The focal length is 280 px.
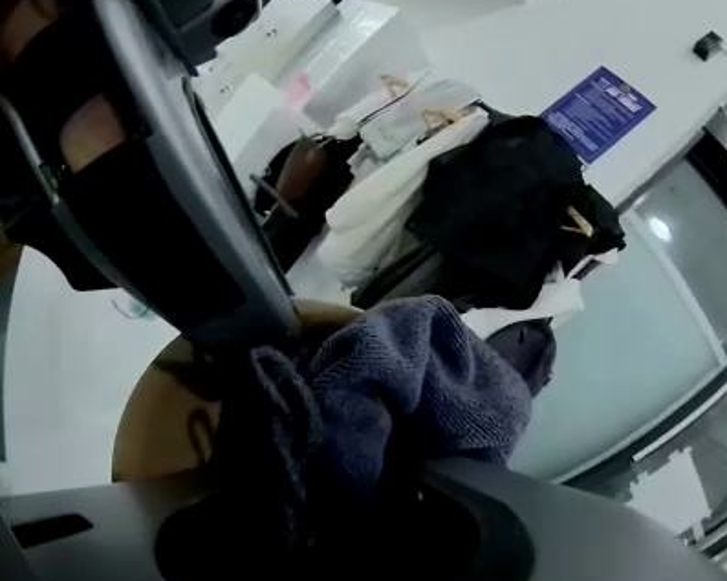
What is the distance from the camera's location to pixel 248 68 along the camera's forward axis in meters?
1.336

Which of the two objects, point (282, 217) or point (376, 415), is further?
point (282, 217)

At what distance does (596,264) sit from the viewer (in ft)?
2.150

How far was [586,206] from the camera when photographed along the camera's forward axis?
606mm

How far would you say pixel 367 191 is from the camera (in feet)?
2.697

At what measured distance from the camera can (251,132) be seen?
3.624ft

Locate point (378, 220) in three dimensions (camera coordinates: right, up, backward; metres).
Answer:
(0.047, 0.219, -0.863)

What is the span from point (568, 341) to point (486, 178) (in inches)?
36.20

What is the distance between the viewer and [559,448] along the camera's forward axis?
1.037 meters

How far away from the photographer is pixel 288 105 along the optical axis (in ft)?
3.676

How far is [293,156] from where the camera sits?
3.632 ft

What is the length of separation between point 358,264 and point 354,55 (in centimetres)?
96.2

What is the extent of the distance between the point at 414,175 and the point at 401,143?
0.667 feet

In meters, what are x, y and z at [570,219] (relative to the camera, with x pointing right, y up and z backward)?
(0.516, 0.184, -0.601)

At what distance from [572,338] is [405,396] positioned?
4.554 ft

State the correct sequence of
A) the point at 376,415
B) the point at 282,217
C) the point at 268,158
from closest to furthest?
the point at 376,415 < the point at 282,217 < the point at 268,158

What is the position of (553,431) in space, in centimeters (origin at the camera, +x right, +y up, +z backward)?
(90.1, -64.4, -106.7)

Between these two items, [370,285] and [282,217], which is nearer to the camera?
[282,217]

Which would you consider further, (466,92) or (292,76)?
(292,76)

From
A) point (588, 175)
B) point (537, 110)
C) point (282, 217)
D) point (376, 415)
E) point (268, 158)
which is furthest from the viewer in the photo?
point (268, 158)

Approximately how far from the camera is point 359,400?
81 millimetres

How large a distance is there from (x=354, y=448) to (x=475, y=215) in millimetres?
664
